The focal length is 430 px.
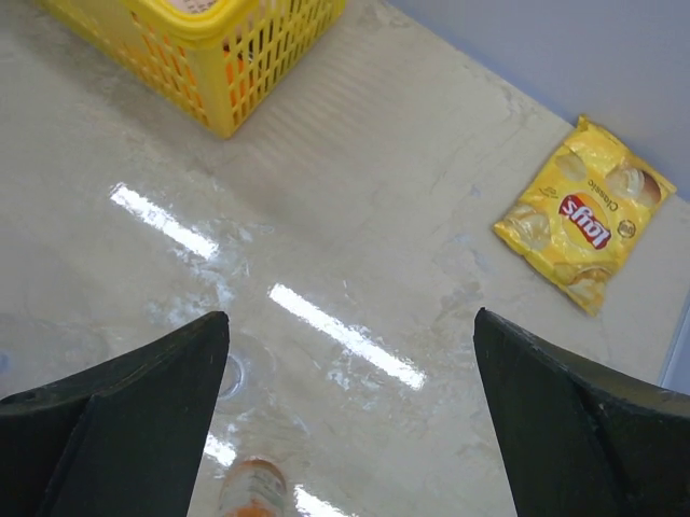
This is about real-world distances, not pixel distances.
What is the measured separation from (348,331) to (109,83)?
0.41 meters

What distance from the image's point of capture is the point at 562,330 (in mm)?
547

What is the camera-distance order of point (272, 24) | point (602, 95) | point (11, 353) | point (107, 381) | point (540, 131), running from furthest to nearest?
point (540, 131), point (602, 95), point (11, 353), point (272, 24), point (107, 381)

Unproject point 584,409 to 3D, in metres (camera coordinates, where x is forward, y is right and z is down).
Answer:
(0.077, 0.042, 0.027)

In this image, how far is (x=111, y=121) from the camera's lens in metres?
0.49

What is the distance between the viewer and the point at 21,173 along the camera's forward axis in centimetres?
46.3

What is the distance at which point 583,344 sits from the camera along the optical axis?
548 mm

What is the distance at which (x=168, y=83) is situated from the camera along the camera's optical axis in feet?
1.45

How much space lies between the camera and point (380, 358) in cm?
49.7

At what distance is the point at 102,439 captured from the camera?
7.4cm

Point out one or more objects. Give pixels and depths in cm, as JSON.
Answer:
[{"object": "orange bottle", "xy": [253, 485], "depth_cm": 37.5}, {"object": "yellow chip packet", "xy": [584, 214], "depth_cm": 55.4}]

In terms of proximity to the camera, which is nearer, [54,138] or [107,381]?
[107,381]

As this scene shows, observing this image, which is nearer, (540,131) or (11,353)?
(11,353)

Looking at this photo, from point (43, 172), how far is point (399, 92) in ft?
1.44

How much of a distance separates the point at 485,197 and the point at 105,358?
49.1cm

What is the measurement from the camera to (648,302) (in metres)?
0.58

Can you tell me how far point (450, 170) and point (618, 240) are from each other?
24.5 cm

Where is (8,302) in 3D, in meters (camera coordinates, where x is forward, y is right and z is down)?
(0.438, -0.361, 0.039)
